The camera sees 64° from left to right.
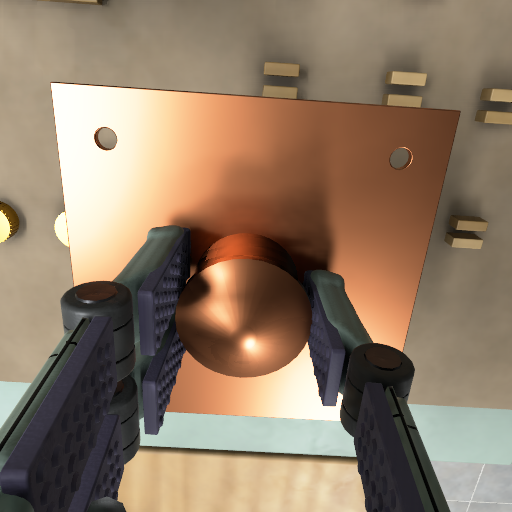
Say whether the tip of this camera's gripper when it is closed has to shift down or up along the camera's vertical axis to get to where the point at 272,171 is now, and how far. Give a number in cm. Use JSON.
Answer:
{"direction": "up", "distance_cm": 4.7}

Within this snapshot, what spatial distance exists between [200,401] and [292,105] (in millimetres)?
122

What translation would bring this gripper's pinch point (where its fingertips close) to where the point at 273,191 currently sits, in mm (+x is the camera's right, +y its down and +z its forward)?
(9, -41, 8)

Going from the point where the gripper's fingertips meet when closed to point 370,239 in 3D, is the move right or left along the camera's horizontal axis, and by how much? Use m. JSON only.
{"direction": "right", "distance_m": 0.044}

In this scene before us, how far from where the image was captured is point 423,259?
148 mm

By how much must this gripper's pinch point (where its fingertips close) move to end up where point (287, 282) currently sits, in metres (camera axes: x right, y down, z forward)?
(0.013, -0.011, -0.012)

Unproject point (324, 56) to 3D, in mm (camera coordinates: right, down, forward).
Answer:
(38, -111, 230)

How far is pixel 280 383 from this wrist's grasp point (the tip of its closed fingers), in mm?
53

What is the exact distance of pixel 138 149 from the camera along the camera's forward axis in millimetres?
134

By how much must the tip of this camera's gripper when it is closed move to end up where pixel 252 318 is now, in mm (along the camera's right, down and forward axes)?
(3, -1, -15)

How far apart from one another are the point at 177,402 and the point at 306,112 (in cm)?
12.6

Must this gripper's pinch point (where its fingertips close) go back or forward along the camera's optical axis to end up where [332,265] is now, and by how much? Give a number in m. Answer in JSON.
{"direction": "forward", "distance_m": 0.018}

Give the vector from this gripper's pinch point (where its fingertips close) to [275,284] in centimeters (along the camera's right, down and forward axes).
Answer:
(0.9, -1.1, -1.3)

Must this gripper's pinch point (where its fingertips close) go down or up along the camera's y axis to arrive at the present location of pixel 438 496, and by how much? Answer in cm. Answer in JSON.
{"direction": "down", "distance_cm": 2.2}

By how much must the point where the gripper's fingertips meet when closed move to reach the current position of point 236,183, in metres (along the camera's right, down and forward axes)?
(-0.003, -0.043, 0.007)

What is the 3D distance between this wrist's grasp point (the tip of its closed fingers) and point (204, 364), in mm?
20

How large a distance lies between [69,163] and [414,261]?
0.124 metres

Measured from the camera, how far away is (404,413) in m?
0.087

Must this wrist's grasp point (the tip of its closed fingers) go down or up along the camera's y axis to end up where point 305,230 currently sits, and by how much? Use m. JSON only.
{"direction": "up", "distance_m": 0.028}

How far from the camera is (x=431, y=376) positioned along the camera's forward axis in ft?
1.020
